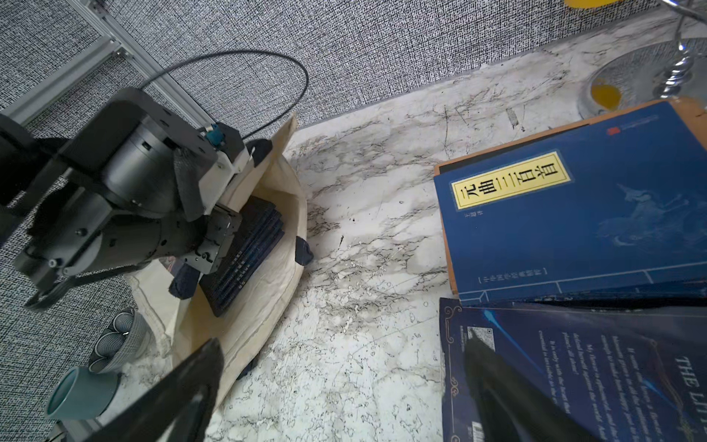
(1) What gripper opening do I need for the yellow label? Report lengths in cm. Use a full sentence.
Solution: The true width of the yellow label is 3cm.
(2) In this picture, how far from the camera is the bright blue book at pixel (x=575, y=210)? Report lengths in cm. Use a full sentence.
Solution: The bright blue book at pixel (x=575, y=210) sits 20cm from the camera.
